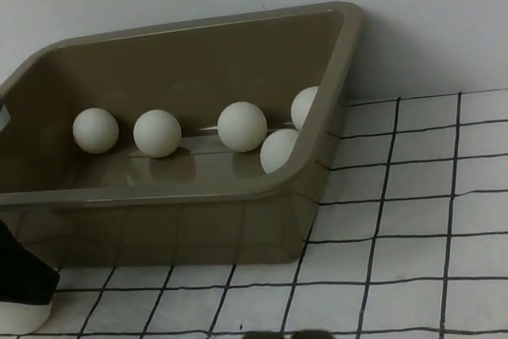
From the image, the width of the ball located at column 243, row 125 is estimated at 3.9 centimeters.
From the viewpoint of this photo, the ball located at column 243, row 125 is 60.7 centimeters away.
